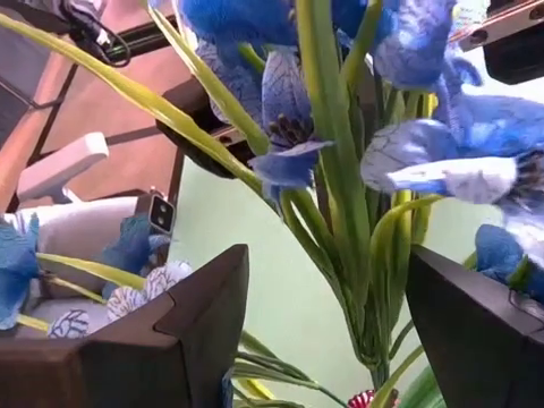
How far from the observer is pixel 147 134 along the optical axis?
2.02 meters

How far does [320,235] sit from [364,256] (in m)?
0.01

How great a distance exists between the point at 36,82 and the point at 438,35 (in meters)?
3.12

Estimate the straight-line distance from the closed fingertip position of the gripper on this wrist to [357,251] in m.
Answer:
0.01

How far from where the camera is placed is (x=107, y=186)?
1932 mm

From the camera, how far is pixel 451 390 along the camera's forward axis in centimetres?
7.9

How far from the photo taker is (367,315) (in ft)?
0.35

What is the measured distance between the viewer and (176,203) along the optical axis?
1.749ft

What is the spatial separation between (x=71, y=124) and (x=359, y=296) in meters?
2.61

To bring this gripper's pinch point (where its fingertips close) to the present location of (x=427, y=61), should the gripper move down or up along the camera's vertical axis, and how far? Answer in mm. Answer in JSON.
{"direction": "up", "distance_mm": 45}

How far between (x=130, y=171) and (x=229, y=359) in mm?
1973

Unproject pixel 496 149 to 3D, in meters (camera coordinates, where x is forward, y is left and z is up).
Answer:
(0.064, -0.042, 0.010)

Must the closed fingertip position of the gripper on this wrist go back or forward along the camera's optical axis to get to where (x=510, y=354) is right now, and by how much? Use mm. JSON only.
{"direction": "back", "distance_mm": 48}

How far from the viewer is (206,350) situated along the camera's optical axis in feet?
0.22

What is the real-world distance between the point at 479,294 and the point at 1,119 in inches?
114.17

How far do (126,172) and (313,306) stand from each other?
68.73 inches

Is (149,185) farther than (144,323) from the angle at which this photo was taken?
Yes

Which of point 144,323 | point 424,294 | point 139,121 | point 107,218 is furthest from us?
point 139,121

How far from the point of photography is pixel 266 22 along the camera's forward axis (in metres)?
0.07

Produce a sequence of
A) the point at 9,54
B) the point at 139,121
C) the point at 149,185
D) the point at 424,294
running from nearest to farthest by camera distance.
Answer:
the point at 424,294 → the point at 149,185 → the point at 139,121 → the point at 9,54

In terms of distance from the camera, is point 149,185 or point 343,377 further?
point 149,185

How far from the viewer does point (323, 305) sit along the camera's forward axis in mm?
386

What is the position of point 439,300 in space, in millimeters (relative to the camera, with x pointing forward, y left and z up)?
(83, -39, -23)

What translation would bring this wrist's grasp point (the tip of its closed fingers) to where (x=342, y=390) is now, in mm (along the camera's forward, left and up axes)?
(232, -48, -158)

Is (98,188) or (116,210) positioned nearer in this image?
(116,210)

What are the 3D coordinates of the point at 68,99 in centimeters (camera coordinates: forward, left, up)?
(250.2, 133.7, 69.4)

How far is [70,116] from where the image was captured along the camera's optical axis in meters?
2.39
